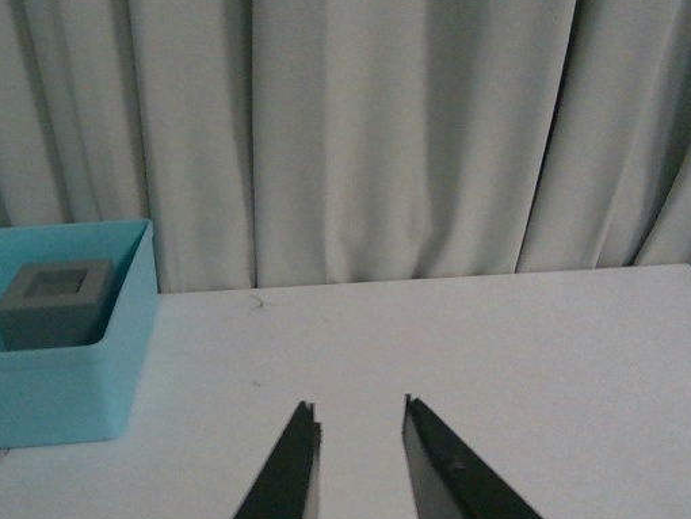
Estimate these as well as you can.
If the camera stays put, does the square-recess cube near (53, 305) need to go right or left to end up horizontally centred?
right

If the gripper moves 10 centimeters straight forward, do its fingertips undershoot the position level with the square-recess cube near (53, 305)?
yes

